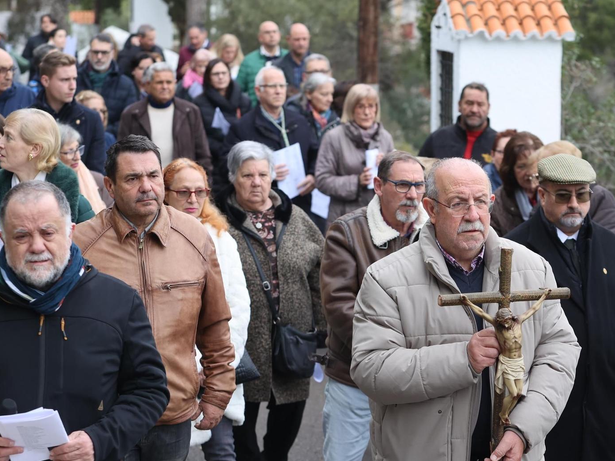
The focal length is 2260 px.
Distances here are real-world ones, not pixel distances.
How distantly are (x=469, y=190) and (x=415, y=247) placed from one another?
0.36 m

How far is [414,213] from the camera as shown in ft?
33.7

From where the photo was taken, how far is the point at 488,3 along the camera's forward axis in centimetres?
2297

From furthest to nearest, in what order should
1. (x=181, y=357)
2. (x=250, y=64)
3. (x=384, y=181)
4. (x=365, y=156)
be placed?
(x=250, y=64) → (x=365, y=156) → (x=384, y=181) → (x=181, y=357)

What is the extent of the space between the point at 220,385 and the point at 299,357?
2.66m

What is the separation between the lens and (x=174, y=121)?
61.7 feet

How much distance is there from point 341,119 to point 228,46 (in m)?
9.58

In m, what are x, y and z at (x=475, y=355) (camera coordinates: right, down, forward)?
(0.54, 0.40, 7.19)

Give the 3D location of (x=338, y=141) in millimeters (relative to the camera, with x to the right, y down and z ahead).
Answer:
(226, -650, 16552)

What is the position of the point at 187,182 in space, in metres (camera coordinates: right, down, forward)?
(-0.58, -0.24, 11.01)

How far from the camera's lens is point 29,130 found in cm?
1054

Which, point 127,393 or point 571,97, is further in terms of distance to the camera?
point 571,97

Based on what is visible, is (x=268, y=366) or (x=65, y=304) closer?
(x=65, y=304)

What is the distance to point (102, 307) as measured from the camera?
718cm

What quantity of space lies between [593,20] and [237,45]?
4438cm

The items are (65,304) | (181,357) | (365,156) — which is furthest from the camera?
(365,156)

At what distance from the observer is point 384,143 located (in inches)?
662

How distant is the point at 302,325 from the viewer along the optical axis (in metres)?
12.1

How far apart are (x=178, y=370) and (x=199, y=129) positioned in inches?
406

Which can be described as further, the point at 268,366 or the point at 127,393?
the point at 268,366

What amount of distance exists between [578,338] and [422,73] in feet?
185

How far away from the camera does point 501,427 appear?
7443 mm

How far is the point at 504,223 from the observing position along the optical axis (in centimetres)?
1275
